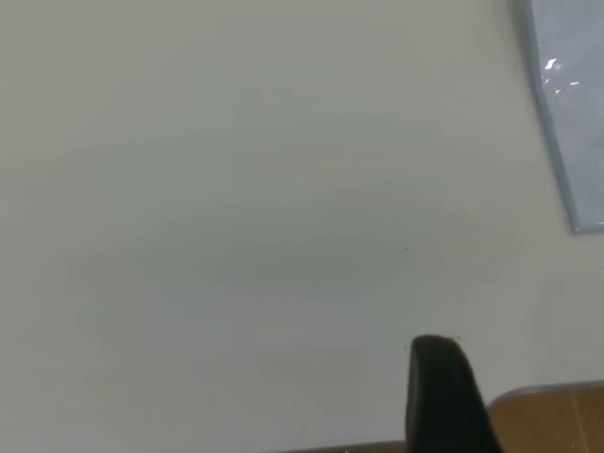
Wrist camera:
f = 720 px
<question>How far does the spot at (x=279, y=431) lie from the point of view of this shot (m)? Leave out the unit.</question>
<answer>0.455</answer>
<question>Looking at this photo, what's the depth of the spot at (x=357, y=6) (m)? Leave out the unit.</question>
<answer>0.592</answer>
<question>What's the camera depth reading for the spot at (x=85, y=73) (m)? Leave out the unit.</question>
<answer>0.575</answer>
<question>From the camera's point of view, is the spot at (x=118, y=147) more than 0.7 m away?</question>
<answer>No.</answer>
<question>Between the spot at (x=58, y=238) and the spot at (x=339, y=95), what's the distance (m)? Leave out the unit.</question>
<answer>0.233</answer>
